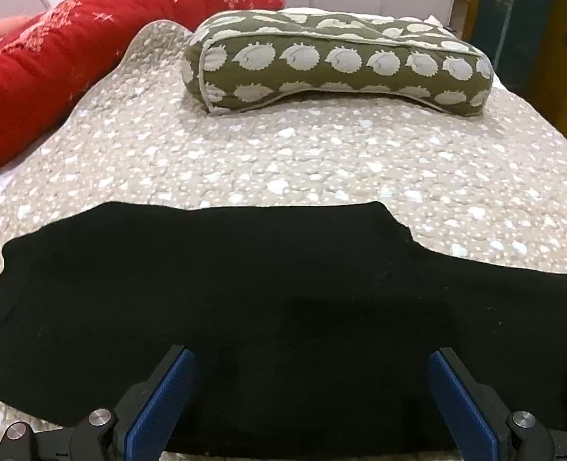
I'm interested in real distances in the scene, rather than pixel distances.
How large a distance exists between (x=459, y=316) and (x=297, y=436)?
0.10m

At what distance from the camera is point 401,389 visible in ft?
0.42

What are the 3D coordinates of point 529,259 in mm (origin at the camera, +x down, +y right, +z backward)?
(18, 196, -208)

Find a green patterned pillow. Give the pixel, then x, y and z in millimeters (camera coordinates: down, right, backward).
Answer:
(338,61), at (-200, 59, -346)

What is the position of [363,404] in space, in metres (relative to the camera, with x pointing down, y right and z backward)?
(0.075, 0.034, -0.126)

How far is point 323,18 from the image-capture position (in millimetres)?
417

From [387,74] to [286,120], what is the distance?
13.9 cm

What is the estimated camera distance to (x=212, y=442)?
0.12 metres

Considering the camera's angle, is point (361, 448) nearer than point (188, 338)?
Yes

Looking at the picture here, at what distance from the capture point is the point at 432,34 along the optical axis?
38.3 centimetres

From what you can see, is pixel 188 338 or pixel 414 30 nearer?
pixel 188 338

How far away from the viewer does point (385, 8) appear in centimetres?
164.6

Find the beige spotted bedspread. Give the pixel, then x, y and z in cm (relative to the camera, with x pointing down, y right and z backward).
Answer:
(316, 176), at (-4.7, 2.8, -27.9)

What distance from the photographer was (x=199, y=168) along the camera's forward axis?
0.968 feet

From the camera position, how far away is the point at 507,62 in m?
2.37

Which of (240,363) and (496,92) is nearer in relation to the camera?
(240,363)

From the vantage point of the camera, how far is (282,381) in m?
0.13

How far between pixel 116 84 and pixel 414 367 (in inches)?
21.72

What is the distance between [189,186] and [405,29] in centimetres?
40.9

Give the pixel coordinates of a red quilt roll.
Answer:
[50, 74]
